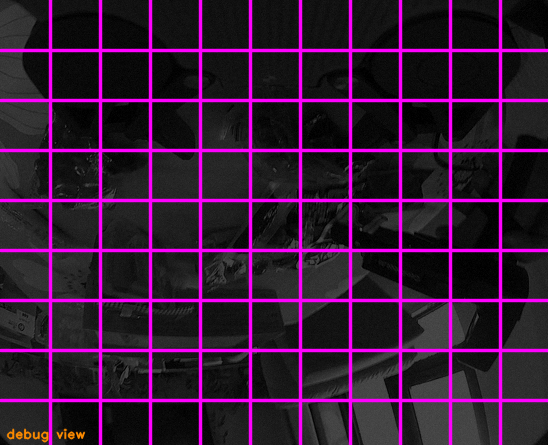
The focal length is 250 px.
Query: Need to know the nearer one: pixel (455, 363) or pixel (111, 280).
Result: pixel (111, 280)
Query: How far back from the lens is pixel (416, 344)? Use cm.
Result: about 76.7 cm
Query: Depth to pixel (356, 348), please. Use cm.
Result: about 66.2 cm
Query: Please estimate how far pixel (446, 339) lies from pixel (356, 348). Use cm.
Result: about 77.9 cm
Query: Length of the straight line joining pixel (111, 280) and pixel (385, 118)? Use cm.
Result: about 18.3 cm
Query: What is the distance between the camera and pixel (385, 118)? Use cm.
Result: about 7.0 cm
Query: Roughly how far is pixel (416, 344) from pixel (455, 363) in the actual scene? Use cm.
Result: about 46.7 cm
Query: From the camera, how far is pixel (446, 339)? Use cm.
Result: about 98.8 cm
